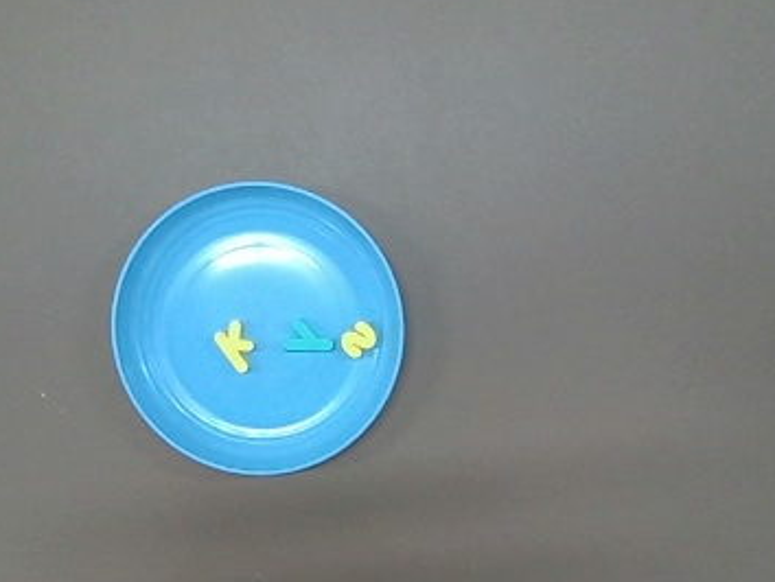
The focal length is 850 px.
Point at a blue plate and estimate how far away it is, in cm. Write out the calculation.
Position in the image: (259, 305)
Edges: (112, 328), (403, 328)
Apparent size = 403 - 112 = 291 px
Physical size ≈ 19.8 cm
Depth = focal length · physical size / apparent size = 850 · 19.8 / 291 = 57.8 cm
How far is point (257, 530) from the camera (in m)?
0.62
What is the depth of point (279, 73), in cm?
57.0
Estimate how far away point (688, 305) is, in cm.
58.8
